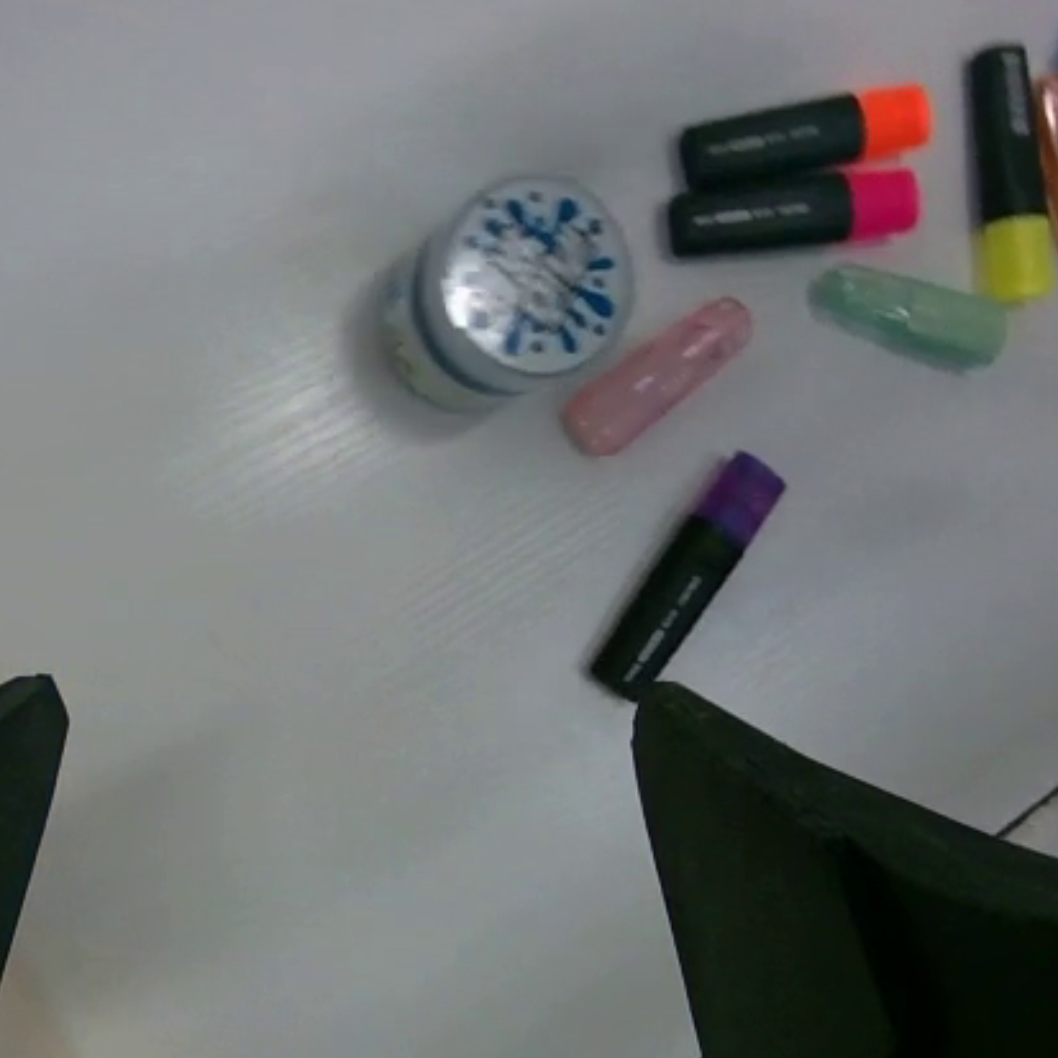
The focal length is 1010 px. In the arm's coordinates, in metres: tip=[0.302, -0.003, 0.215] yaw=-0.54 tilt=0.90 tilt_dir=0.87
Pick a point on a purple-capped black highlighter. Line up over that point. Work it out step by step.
Purple-capped black highlighter: pixel (690, 572)
Going straight down, the gripper lands at: (244, 643)
Offset right in the picture ≈ 0.167 m
Offset up in the picture ≈ 0.025 m
Picture right, in the arm's axes = (cos(yaw), sin(yaw)) = (cos(-0.54), sin(-0.54)) = (0.858, -0.514)
Picture up, in the arm's axes = (-sin(yaw), cos(yaw)) = (0.514, 0.858)
Move = offset right · picture right + offset up · picture up = 0.167 · (0.858, -0.514) + 0.025 · (0.514, 0.858) = (0.156, -0.064) m
Target = tip + move = (0.302, -0.003) + (0.156, -0.064) = (0.458, -0.067) m
Distance to move = √(0.156² + (-0.064)²) = 0.169 m
Lined up before the move (within 0.02 m)? 0.169 ≥ 0.02, so no
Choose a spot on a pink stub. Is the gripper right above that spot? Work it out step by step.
Pink stub: pixel (662, 372)
Going straight down, the gripper lands at: (244, 643)
Offset right in the picture ≈ 0.155 m
Offset up in the picture ≈ 0.100 m
Picture right, in the arm's axes = (cos(yaw), sin(yaw)) = (cos(-0.54), sin(-0.54)) = (0.858, -0.514)
Picture up, in the arm's axes = (-sin(yaw), cos(yaw)) = (0.514, 0.858)
Move = offset right · picture right + offset up · picture up = 0.155 · (0.858, -0.514) + 0.100 · (0.514, 0.858) = (0.184, 0.006) m
Target = tip + move = (0.302, -0.003) + (0.184, 0.006) = (0.486, 0.003) m
Distance to move = √(0.184² + 0.006²) = 0.184 m
Lined up (within 0.02 m)? 0.184 ≥ 0.02, so no
